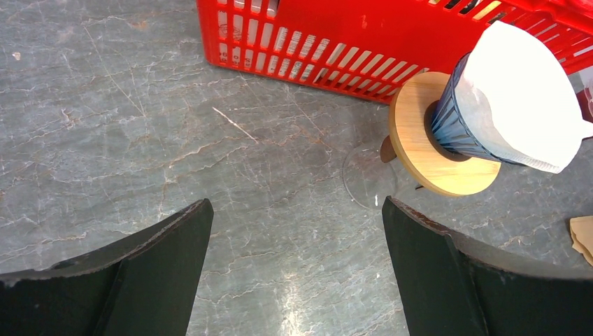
For my depth test, please say which of the spot at pixel (x=138, y=268) and the spot at pixel (x=459, y=214) is the farther object. The spot at pixel (x=459, y=214).
Estimate the camera's range to the spot at pixel (x=487, y=71). Roughly is fine. Roughly 19 centimetres.
Which has the larger distance to the camera, the spot at pixel (x=382, y=181) or the spot at pixel (x=105, y=63)? The spot at pixel (x=382, y=181).
How long would a straight line from the spot at pixel (x=382, y=181) to the spot at pixel (x=459, y=214) be? Roughly is fine. Roughly 13 centimetres.
Tell me the distance from the camera to the spot at pixel (x=377, y=286). Roughly is fine. Roughly 36 centimetres.
How far does the camera sit from the spot at pixel (x=145, y=15)? Roughly is fine. Roughly 37 centimetres.
